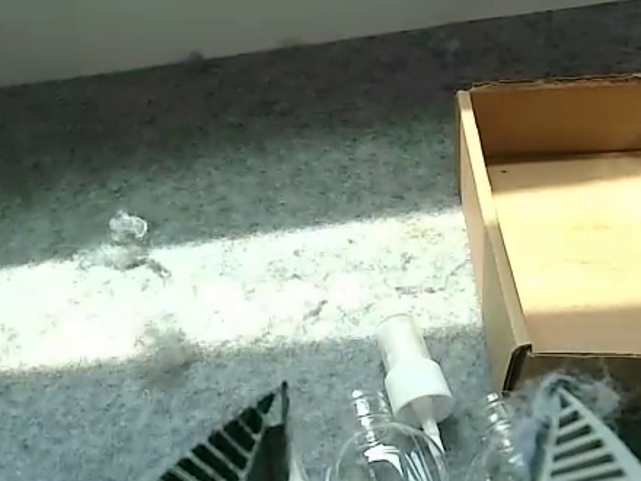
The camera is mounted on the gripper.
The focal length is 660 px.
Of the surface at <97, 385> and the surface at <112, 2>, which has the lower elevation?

The surface at <97, 385>.

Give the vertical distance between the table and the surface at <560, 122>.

20 mm.

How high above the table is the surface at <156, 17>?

30 mm.

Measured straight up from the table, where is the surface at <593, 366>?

31 mm.

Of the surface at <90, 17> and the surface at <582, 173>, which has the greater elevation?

The surface at <90, 17>.

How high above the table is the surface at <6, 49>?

23 mm.

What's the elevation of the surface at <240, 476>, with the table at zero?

122 mm.

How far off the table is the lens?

221 mm.

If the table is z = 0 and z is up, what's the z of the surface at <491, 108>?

30 mm.

